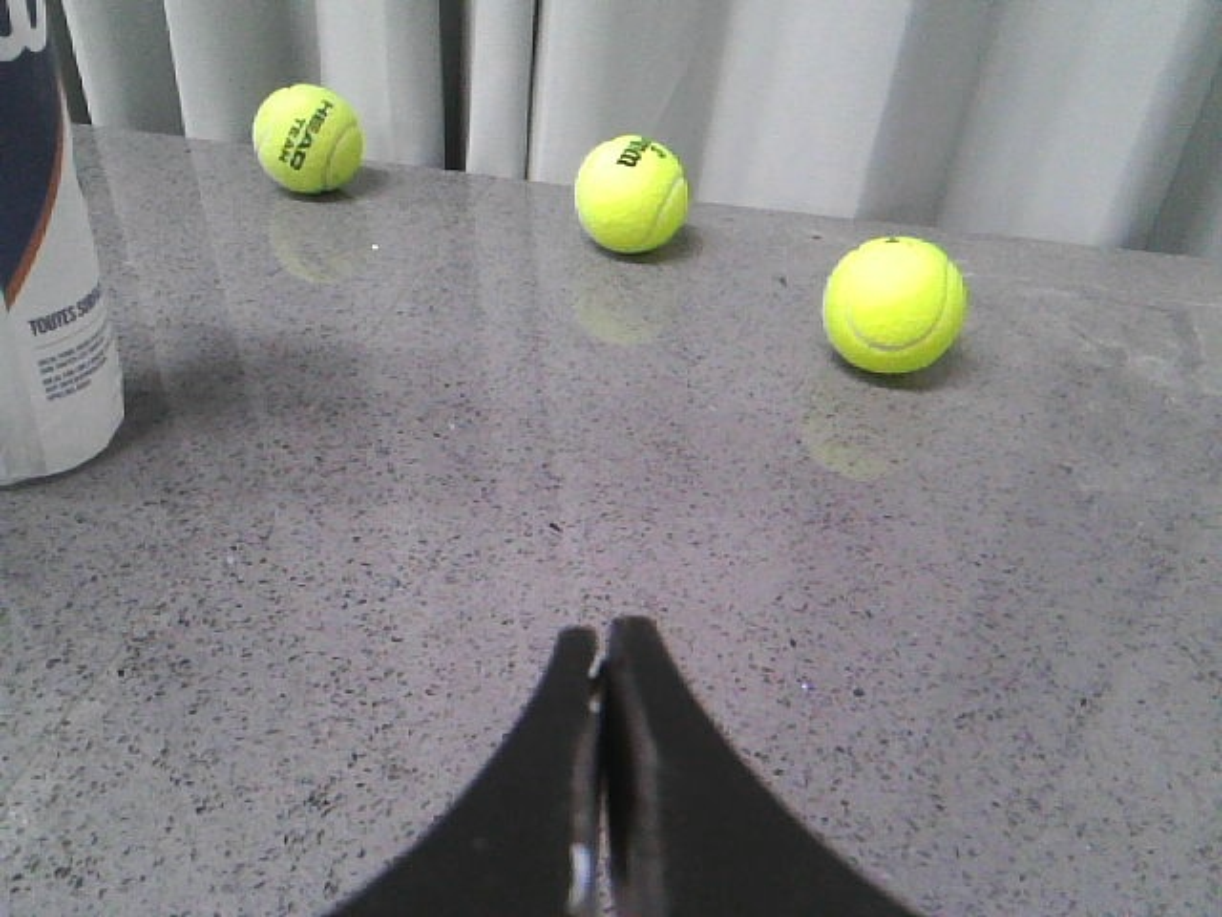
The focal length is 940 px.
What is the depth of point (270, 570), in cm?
33.7
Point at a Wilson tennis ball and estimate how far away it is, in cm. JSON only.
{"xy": [308, 138], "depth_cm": 58.1}
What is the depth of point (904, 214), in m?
0.66
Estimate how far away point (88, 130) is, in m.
0.69
